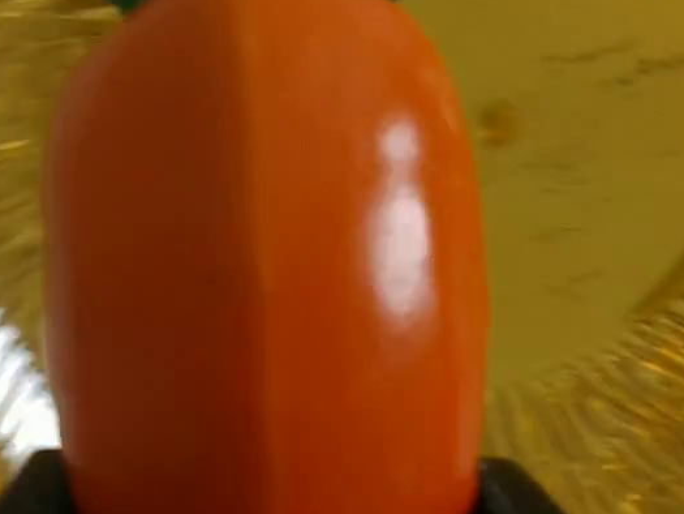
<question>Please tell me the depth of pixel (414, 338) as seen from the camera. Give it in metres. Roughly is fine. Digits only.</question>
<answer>0.09</answer>
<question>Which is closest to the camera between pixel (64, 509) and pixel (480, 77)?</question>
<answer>pixel (64, 509)</answer>
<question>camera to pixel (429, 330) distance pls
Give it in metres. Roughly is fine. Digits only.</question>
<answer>0.09</answer>
